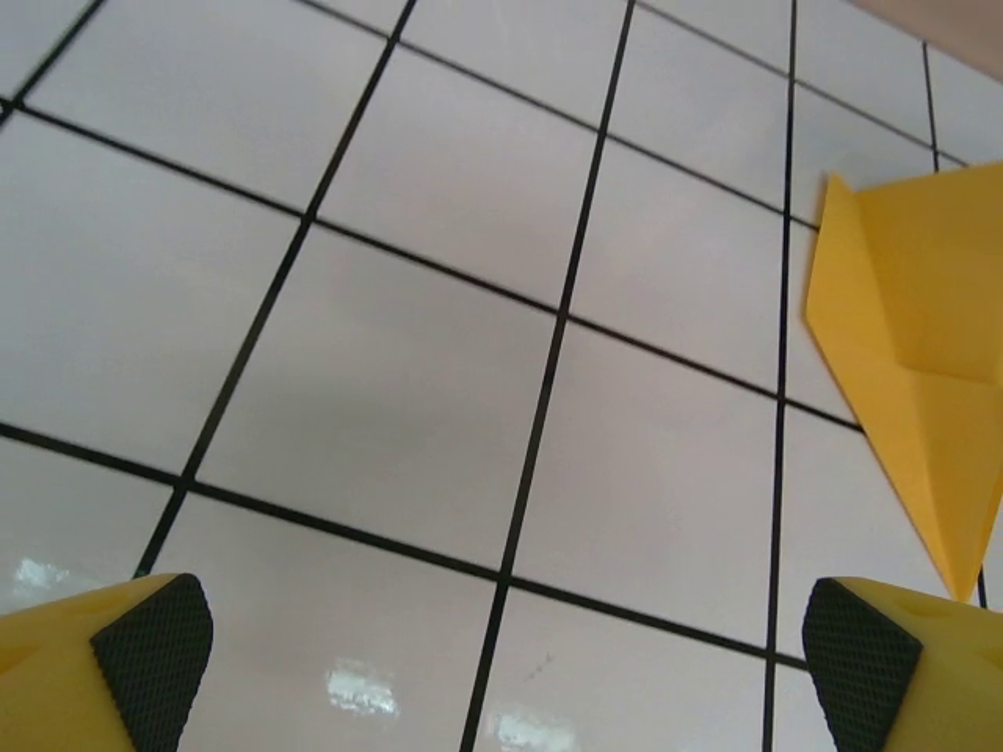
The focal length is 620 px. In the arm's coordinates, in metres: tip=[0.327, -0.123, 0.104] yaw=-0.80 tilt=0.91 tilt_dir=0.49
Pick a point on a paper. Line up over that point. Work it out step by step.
Paper: pixel (903, 314)
Where the gripper would land: (393, 621)
Offset right in the picture ≈ 0.226 m
Offset up in the picture ≈ 0.133 m
Picture right, in the arm's axes = (cos(yaw), sin(yaw)) = (cos(-0.80), sin(-0.80)) = (0.697, -0.717)
Picture up, in the arm's axes = (-sin(yaw), cos(yaw)) = (0.717, 0.697)
Move = offset right × picture right + offset up × picture up = 0.226 × (0.697, -0.717) + 0.133 × (0.717, 0.697) = (0.253, -0.069) m
Target = tip + move = (0.327, -0.123) + (0.253, -0.069) = (0.580, -0.192) m
Length of the move = √(0.253² + (-0.069)²) = 0.262 m
Lined up to begin with (within 0.02 m)? 0.262 ≥ 0.02, so no
